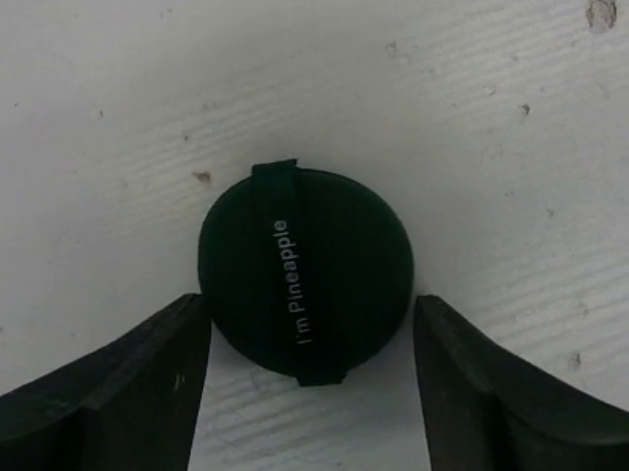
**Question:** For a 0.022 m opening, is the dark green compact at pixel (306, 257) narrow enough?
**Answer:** No.

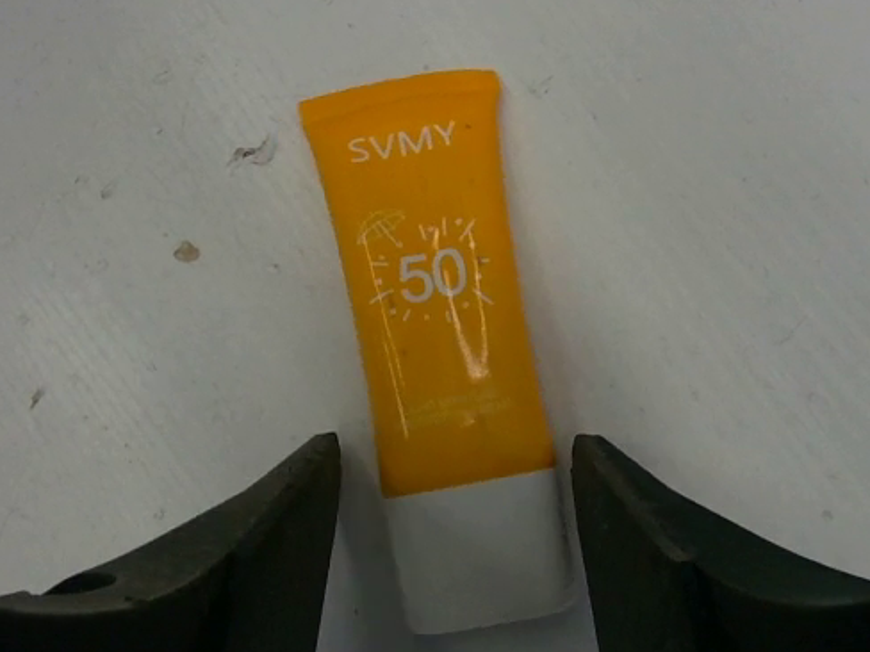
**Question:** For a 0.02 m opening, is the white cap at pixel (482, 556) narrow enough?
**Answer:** No.

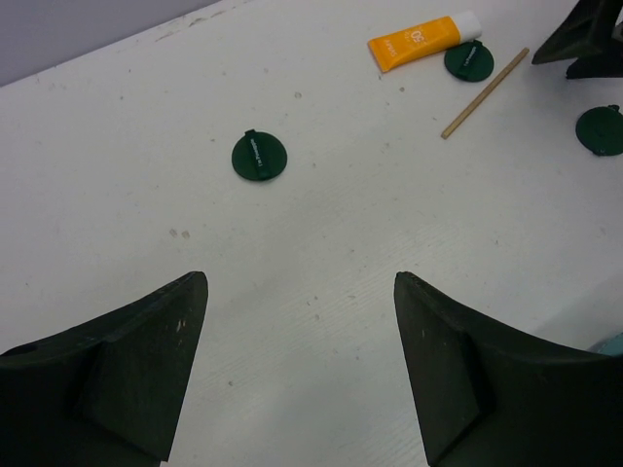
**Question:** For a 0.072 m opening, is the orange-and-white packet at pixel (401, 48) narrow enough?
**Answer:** Yes.

